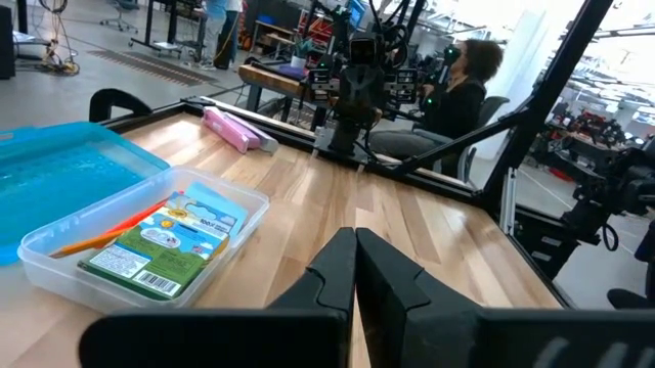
- more distant: the point at (20, 267) or the point at (235, 248): the point at (235, 248)
- the point at (38, 266) observed depth: 26.1 cm
- the point at (328, 248) depth value: 8.6 cm
- depth at the point at (243, 125): 69.4 cm
